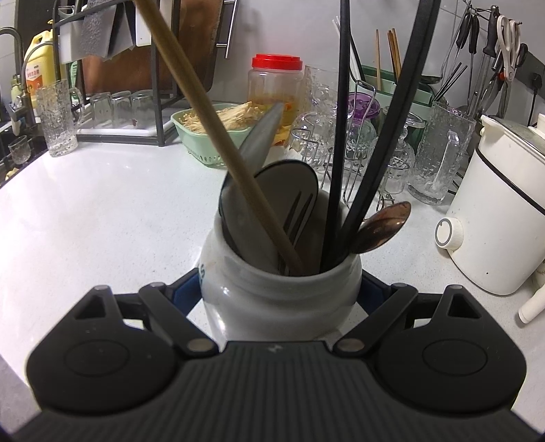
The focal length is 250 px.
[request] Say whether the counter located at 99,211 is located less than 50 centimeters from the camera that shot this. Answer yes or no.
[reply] Yes
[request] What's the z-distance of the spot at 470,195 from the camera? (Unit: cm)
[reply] 23.7 centimeters
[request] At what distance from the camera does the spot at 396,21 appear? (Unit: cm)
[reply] 33.8 centimeters
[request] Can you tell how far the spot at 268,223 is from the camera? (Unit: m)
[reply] 0.094 meters
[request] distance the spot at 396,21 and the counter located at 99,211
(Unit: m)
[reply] 0.609 meters
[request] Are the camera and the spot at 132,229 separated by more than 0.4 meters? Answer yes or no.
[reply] No
